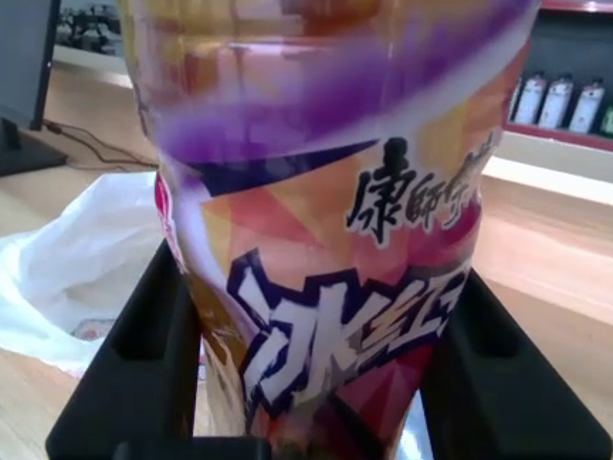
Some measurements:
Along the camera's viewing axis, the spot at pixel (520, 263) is 20 in out.
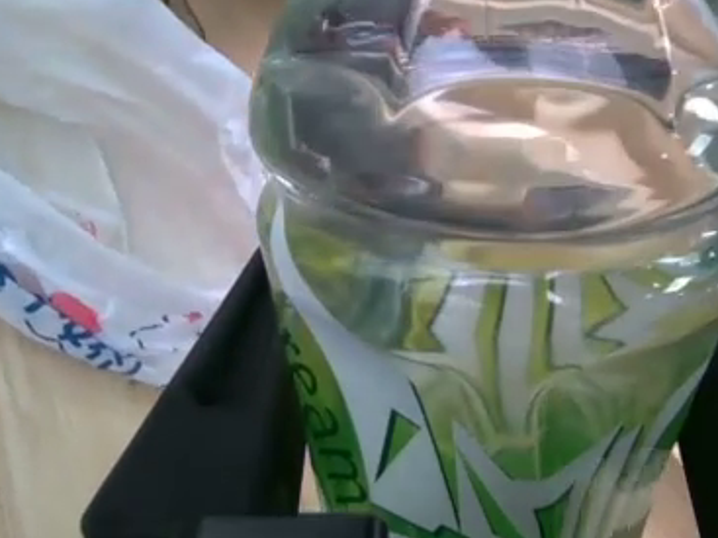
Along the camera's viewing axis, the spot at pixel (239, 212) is 18 in out.
